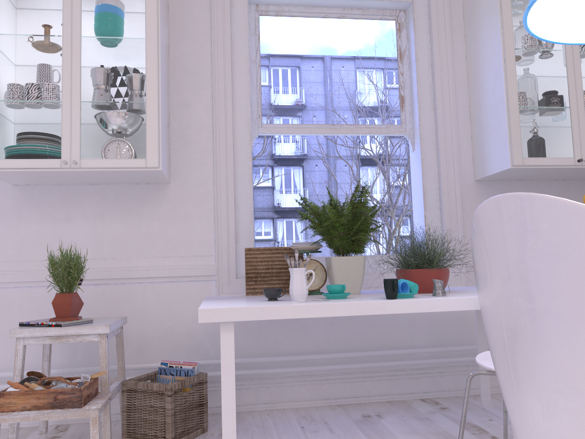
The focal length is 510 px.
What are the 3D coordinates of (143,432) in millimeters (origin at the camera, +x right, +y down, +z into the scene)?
(-651, 934, 2217)

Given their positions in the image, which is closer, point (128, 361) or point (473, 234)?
point (473, 234)

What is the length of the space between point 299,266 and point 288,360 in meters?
0.92

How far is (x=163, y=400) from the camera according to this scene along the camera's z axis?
218 centimetres

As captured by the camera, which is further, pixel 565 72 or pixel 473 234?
pixel 565 72

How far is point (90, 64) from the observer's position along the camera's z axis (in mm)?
2420

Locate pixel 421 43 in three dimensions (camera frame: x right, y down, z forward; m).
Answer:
(0.80, -1.09, 3.13)

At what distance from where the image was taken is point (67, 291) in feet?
7.29

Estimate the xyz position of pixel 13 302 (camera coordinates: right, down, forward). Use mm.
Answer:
(-1453, 431, 2643)

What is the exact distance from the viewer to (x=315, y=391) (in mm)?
2793

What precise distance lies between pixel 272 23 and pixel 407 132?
108 centimetres

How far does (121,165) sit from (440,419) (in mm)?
1946

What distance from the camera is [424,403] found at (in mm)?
2714

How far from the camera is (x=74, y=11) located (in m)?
2.43

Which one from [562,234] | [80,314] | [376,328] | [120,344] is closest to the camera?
[562,234]

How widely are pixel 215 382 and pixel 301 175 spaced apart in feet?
12.8

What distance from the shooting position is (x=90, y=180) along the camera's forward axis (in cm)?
265

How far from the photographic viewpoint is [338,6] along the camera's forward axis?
318 centimetres

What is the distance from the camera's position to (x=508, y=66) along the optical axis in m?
2.72

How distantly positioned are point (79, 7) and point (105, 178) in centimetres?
83

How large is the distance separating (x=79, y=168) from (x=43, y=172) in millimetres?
176

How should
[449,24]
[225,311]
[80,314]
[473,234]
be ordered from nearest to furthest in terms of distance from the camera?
[473,234], [225,311], [80,314], [449,24]
